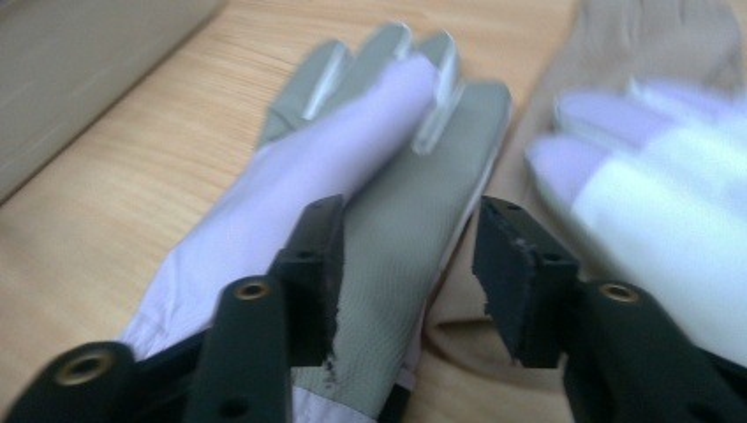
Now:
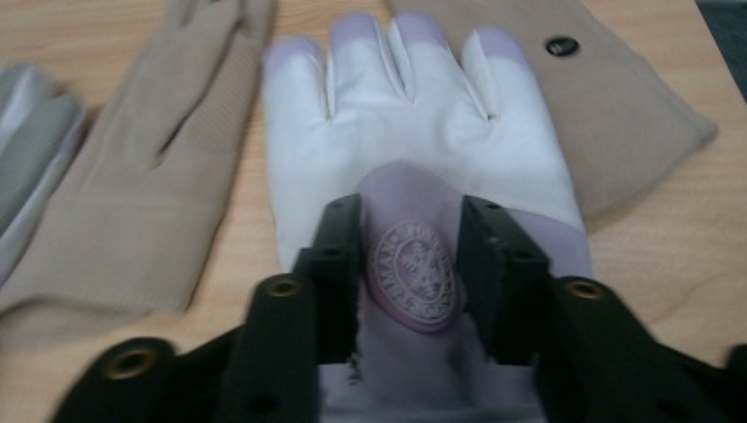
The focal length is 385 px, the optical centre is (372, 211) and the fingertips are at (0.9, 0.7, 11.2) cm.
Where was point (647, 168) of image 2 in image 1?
out of view
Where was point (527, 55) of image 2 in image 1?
out of view
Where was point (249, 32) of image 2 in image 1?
[736, 67]
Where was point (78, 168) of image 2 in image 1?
[515, 169]
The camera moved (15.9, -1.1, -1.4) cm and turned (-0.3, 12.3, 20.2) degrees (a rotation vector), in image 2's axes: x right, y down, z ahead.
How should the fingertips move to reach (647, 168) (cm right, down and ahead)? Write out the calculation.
In image 1: out of view, so can't triangulate
Depth by eye ≈ 13.7 cm
Right of the camera = (x - centre x) · depth / focal length = (647 - 372) · 13.7 / 385 = 9.8 cm
Down from the camera = (y - centre y) · depth / focal length = (168 - 211) · 13.7 / 385 = -1.5 cm
Offset = (right, down, depth) - fingertips = (9.8, -1.5, 13.7) - (0.9, 0.7, 11.2) = (8.9, -2.2, 2.5) cm
Is that point where the fingertips would close? no
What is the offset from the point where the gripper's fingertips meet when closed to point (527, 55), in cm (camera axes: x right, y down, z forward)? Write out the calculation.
In image 1: out of view, so can't triangulate
Depth by eye ≈ 17.3 cm
Right of the camera = (x - centre x) · depth / focal length = (527 - 372) · 17.3 / 385 = 7.0 cm
Down from the camera = (y - centre y) · depth / focal length = (55 - 211) · 17.3 / 385 = -7.0 cm
Offset = (right, down, depth) - fingertips = (7.0, -7.0, 17.3) - (0.9, 0.7, 11.2) = (6.1, -7.7, 6.1) cm
Is that point where the fingertips would close? no
